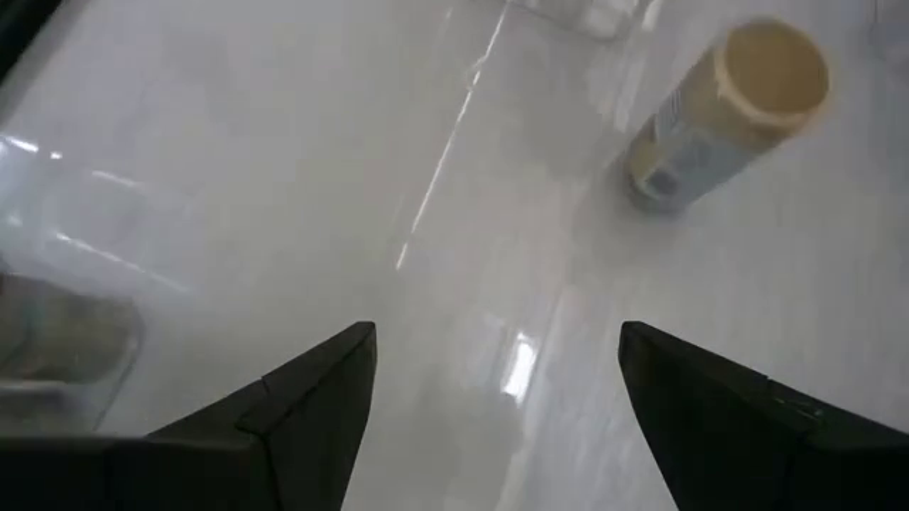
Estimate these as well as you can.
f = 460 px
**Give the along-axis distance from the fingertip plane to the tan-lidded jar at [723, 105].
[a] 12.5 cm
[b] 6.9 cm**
[a]

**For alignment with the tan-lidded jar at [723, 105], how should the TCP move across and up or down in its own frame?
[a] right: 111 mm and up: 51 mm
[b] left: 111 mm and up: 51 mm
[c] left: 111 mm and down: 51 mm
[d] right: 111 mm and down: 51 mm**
[a]

